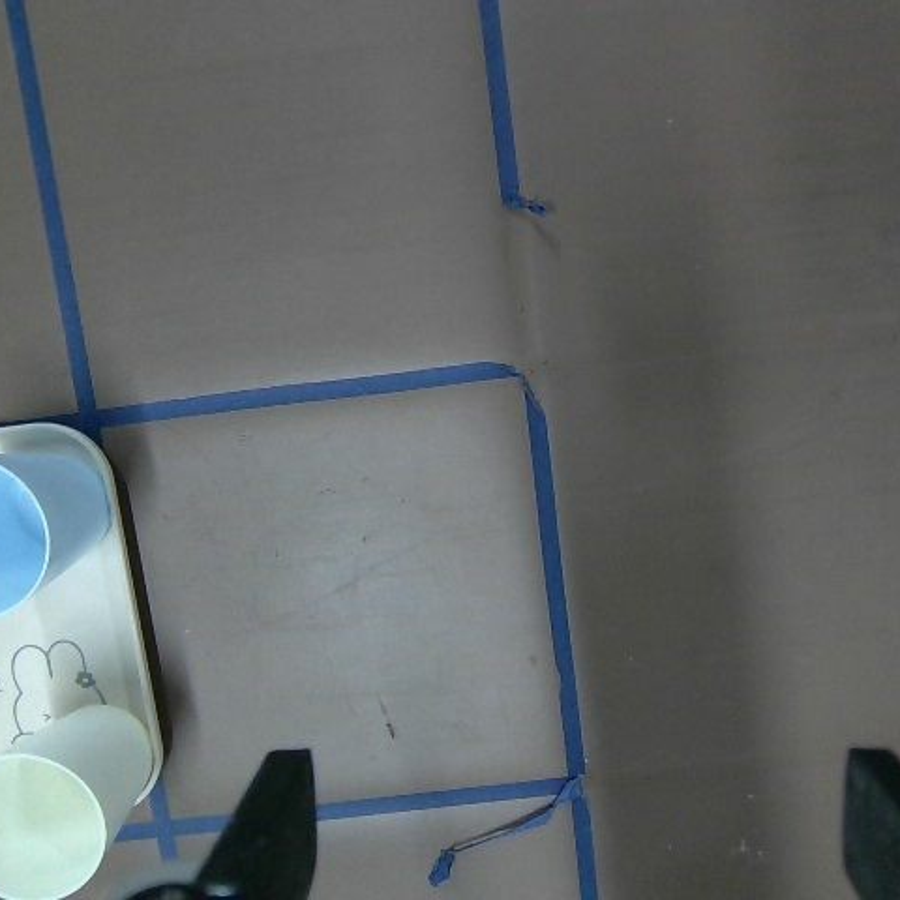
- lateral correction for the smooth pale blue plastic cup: left
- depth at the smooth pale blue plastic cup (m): 0.463
